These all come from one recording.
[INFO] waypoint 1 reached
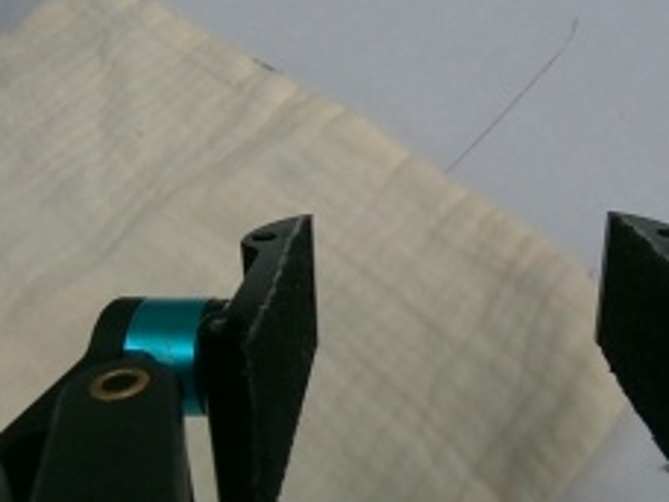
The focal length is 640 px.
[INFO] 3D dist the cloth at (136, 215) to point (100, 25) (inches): 4
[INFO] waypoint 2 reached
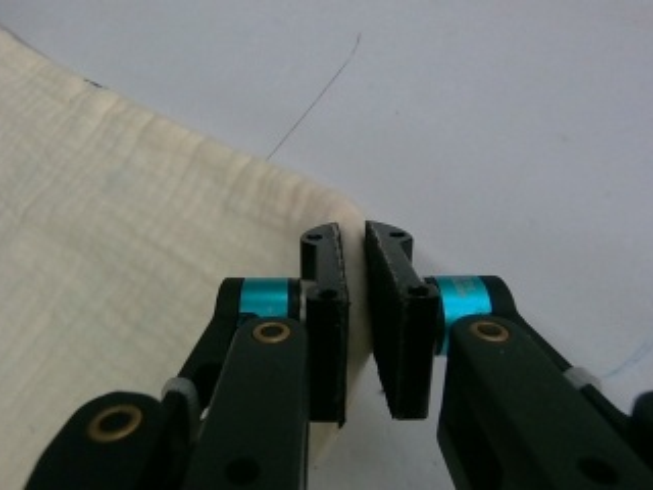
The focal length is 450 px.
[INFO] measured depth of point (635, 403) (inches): 2
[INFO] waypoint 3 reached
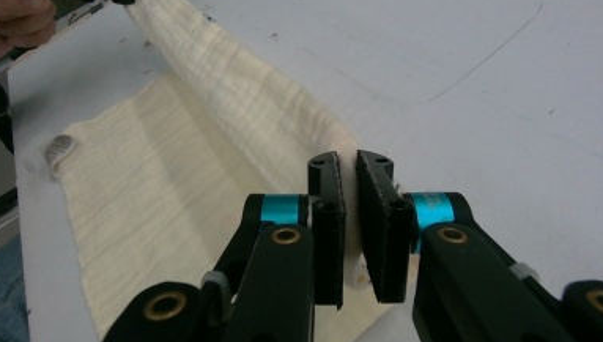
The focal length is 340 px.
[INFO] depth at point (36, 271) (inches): 9
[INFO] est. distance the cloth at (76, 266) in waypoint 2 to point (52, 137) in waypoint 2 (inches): 3
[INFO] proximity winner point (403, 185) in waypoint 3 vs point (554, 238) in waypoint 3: point (554, 238) in waypoint 3
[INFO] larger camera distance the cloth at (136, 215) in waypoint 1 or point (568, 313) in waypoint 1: cloth at (136, 215) in waypoint 1
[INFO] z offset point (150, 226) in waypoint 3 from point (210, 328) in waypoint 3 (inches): 7
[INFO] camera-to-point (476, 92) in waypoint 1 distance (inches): 8
